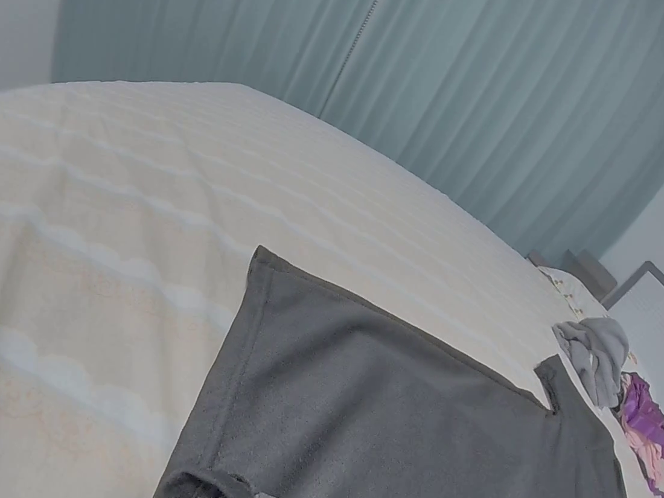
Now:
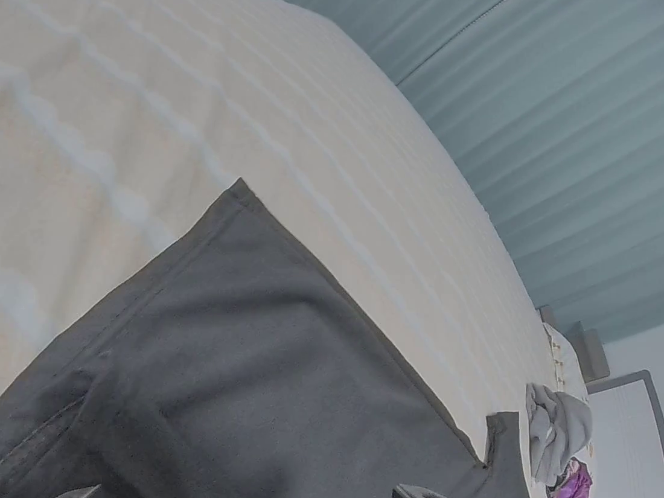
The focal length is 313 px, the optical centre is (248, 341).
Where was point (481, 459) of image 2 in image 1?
[548, 407]
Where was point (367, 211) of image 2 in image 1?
[359, 236]
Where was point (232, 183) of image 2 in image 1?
[253, 252]
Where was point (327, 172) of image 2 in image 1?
[314, 216]
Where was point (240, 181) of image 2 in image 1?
[260, 248]
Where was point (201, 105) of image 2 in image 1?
[194, 195]
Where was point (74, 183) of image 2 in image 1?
[129, 292]
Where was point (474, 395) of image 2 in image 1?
[515, 354]
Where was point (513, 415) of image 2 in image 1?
[555, 358]
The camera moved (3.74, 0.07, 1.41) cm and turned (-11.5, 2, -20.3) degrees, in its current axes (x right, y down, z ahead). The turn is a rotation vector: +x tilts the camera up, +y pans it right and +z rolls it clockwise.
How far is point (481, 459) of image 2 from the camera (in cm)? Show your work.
Match in image 1: (548, 407)
Lens distortion: too large to triangulate
Estimated depth ≈ 29.8 cm
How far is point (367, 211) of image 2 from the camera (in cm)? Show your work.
Match in image 1: (359, 236)
Lens distortion: too large to triangulate
Estimated depth ≈ 29.6 cm
